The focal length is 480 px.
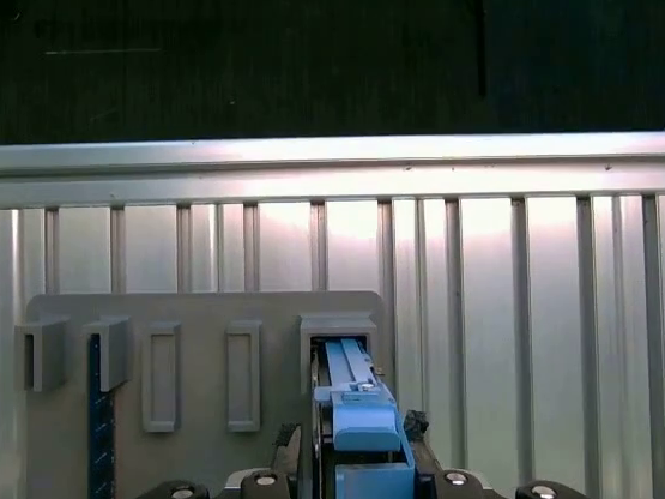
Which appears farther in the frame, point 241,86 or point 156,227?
point 241,86

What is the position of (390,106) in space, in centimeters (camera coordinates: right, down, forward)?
(13.1, -32.7, 108.6)

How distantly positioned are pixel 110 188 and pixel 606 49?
1.239 meters

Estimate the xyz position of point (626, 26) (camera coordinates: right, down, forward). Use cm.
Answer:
(70.1, -53.1, 113.9)

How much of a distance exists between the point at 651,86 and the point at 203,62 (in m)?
1.056

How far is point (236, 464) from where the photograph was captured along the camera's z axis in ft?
0.884

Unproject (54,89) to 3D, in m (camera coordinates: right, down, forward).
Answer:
(-0.637, -0.367, 1.057)

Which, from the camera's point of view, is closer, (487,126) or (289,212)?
(289,212)

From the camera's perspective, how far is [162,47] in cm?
106.7

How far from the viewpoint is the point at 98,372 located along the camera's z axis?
0.248 m

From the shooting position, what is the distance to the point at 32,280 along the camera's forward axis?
273 millimetres

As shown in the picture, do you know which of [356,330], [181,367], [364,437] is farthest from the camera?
[181,367]

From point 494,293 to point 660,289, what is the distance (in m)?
0.101

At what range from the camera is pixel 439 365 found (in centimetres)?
28.3

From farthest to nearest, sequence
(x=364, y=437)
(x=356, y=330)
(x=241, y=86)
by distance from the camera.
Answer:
(x=241, y=86) → (x=356, y=330) → (x=364, y=437)

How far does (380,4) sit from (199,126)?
1.656ft

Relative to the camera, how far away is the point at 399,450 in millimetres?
128

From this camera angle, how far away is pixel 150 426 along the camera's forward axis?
25.8cm

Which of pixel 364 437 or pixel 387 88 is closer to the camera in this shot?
pixel 364 437

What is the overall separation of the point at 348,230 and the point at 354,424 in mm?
165

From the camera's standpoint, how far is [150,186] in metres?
0.277

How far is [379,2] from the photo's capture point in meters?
1.093

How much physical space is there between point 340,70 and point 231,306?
3.050 ft
